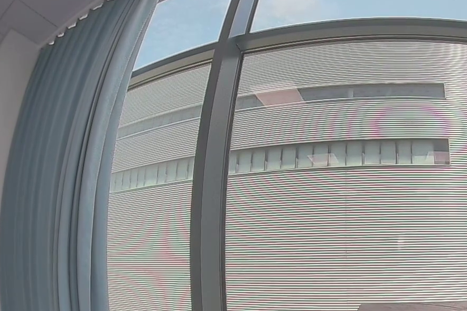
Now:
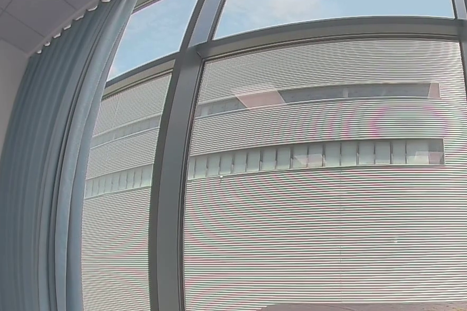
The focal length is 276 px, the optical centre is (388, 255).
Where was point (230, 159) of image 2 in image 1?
[277, 155]
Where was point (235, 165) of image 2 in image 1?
[284, 161]
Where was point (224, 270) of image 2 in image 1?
[273, 270]
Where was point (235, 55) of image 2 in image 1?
[272, 49]
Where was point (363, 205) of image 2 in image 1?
[421, 204]
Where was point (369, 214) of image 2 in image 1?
[427, 213]
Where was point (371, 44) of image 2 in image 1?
[421, 45]
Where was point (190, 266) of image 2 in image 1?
[233, 266]
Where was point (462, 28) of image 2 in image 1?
out of view
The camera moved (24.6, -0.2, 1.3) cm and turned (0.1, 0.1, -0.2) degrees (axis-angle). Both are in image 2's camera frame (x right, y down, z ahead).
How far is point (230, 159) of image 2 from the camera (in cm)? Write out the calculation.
In image 1: (277, 155)
Lens distortion: too large to triangulate
Depth ≈ 116.4 cm
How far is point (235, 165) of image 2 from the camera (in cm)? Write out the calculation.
In image 1: (284, 161)
Lens distortion: too large to triangulate
Depth ≈ 116.3 cm
